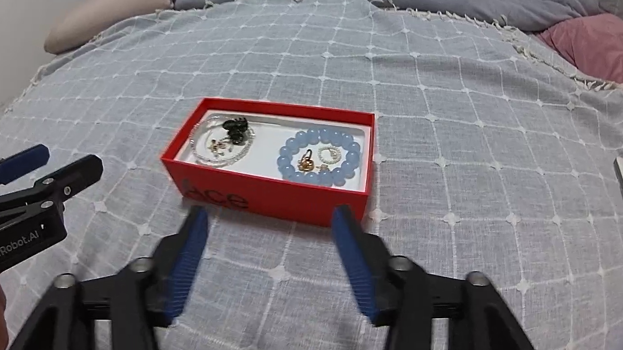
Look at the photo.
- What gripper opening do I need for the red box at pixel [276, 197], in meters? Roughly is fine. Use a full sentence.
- Width-wise, the red box at pixel [276, 197] comes in at 0.11 m.
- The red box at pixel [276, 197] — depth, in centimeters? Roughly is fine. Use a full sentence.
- Seen from the camera, the red box at pixel [276, 197] lies at a depth of 22 cm.
